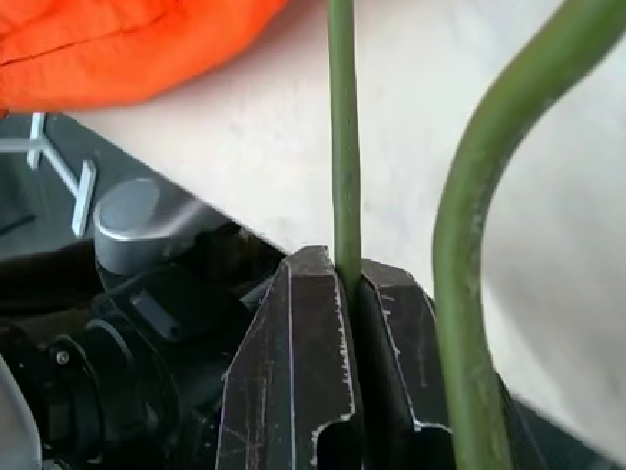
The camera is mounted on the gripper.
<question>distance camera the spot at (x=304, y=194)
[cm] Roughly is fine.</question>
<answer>Roughly 19 cm from the viewpoint.</answer>
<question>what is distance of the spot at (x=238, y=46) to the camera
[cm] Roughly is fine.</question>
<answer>I'd estimate 17 cm.</answer>
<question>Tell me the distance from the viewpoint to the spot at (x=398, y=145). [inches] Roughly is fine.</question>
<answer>The spot at (x=398, y=145) sits about 6 in away.</answer>
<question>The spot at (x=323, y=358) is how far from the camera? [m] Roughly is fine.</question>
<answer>Looks like 0.06 m.</answer>
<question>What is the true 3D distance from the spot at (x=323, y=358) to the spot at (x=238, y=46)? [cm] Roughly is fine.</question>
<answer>Roughly 13 cm in a straight line.</answer>
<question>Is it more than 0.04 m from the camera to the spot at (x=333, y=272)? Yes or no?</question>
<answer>Yes</answer>
